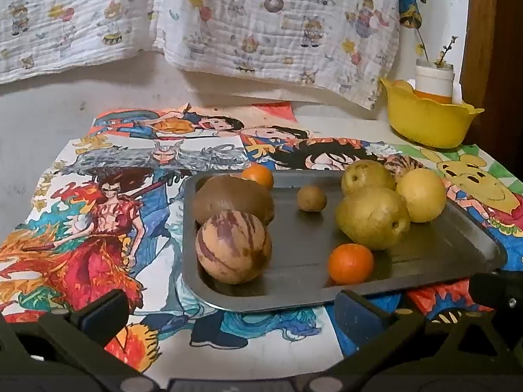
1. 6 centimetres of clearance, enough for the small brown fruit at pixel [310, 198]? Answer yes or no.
yes
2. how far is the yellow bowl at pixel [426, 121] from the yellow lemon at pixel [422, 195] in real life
approximately 30.2 centimetres
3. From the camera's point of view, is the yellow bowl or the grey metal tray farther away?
the yellow bowl
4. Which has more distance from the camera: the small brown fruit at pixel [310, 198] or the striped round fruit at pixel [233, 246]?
the small brown fruit
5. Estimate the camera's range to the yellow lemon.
approximately 27.7 centimetres
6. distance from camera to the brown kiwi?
approximately 24.5 centimetres
